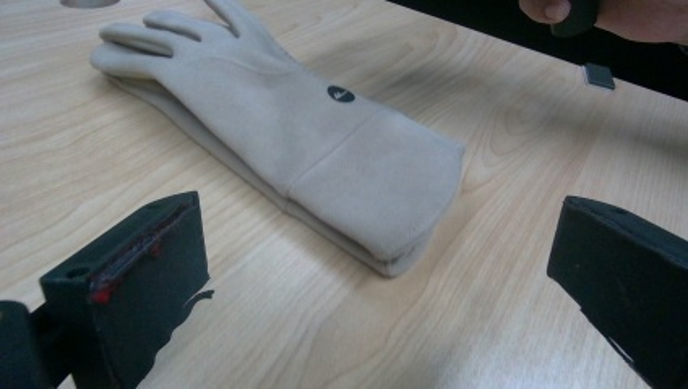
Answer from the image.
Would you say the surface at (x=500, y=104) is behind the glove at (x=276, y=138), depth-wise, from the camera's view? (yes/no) yes
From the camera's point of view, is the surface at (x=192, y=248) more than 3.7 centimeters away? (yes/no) yes
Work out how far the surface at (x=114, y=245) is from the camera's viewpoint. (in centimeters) Relative to the camera, the surface at (x=114, y=245) sits at a depth of 6.4 centimeters.
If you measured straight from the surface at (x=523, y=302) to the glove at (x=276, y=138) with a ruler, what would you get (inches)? The distance of the surface at (x=523, y=302) from the glove at (x=276, y=138) is about 5.4 inches.
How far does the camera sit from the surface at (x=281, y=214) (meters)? The z-distance from the camera to the surface at (x=281, y=214) is 0.169 meters.
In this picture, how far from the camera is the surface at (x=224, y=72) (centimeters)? The camera is separated from the surface at (x=224, y=72) by 20.3 centimeters.
